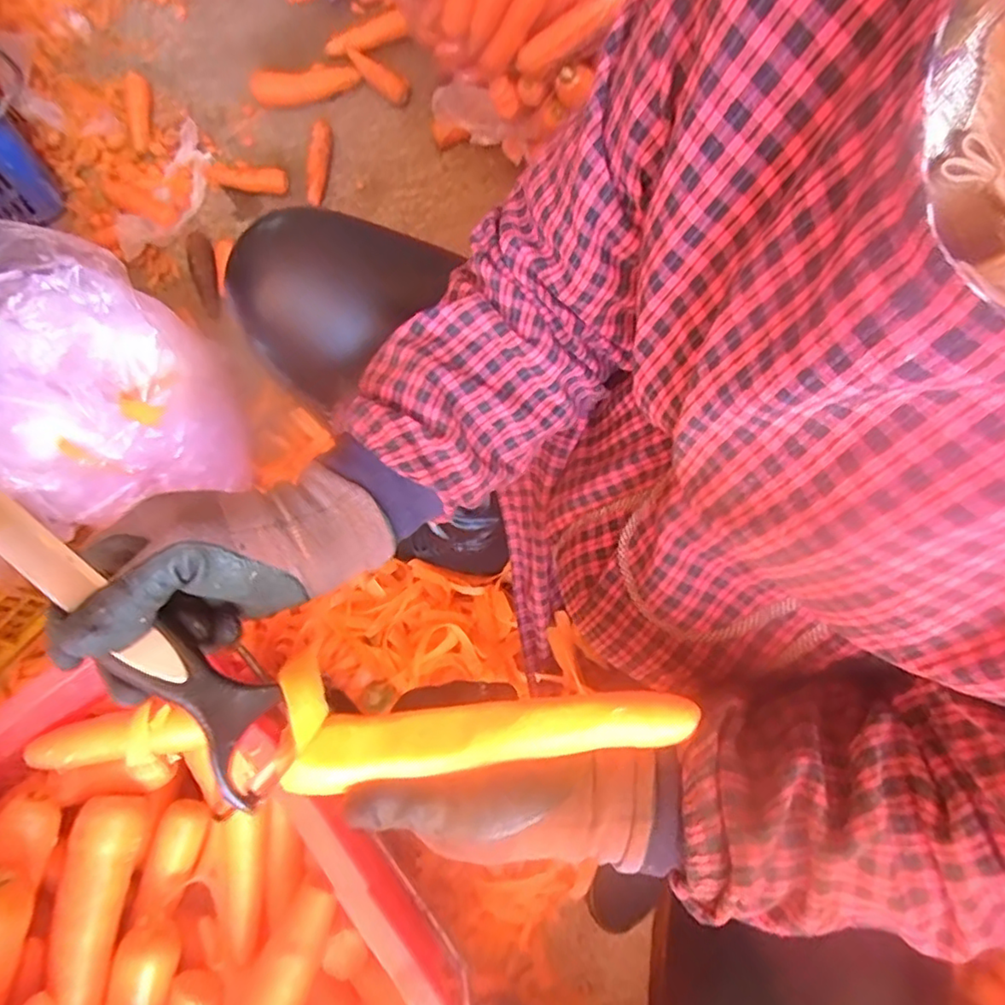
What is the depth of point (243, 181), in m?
1.002
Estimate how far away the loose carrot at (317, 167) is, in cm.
102.4
